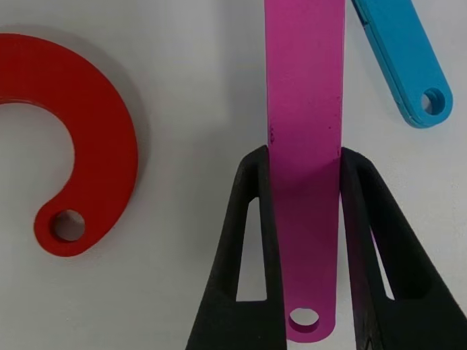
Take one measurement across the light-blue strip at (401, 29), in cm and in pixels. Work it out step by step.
Physical span ≈ 1.9 cm
Opposite edges: (369, 43), (420, 21)
Apparent span = √((420 - 369)² + (43 - 21)²) = 56 px
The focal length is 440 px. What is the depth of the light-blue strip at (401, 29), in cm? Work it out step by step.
Distance from the camera = focal length · physical span / apparent span = 440 · 1.9 / 56 = 14.9 cm
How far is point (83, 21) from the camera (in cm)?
13.3
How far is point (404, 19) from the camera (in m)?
0.153
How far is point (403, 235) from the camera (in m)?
0.095
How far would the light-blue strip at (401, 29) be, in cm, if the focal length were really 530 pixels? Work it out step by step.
Distance from the camera = focal length · physical span / apparent span = 530 · 1.9 / 56 = 18.0 cm
